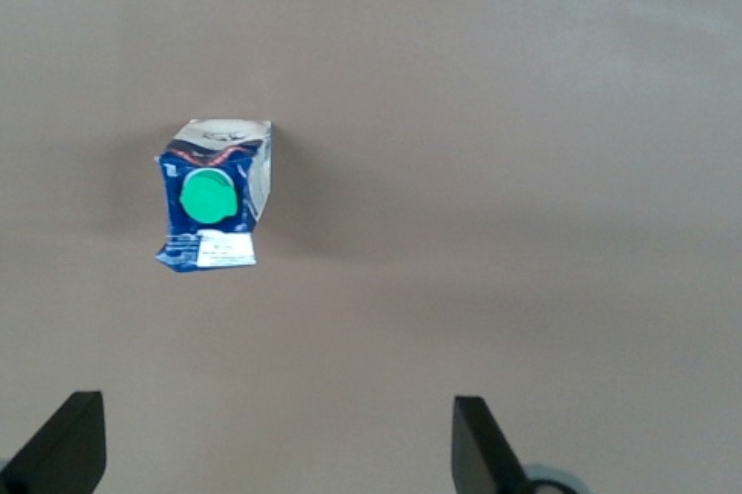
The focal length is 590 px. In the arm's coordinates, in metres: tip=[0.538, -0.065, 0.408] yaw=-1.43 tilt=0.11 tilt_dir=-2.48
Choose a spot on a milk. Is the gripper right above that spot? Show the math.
Milk: at (213, 198)
Where the gripper would land: (282, 167)
Gap right in the picture: about -0.039 m
Gap up in the picture: about 0.021 m, after correcting for the viewing angle (in raw pixels, the point is below the landing spot)
Picture right, in the arm's axes = (cos(yaw), sin(yaw)) = (cos(-1.43), sin(-1.43)) = (0.140, -0.990)
Picture up, in the arm's axes = (-sin(yaw), cos(yaw)) = (0.990, 0.140)
Move = gap right * picture right + gap up * picture up = -0.039 * (0.140, -0.990) + 0.021 * (0.990, 0.140) = (0.015, 0.042) m
Goal = tip + move = (0.538, -0.065) + (0.015, 0.042) = (0.553, -0.023) m
Distance to move = sqrt(0.015^2 + 0.042^2) = 0.045 m
Lined up (within 0.02 m)? 0.045 >= 0.02, so no
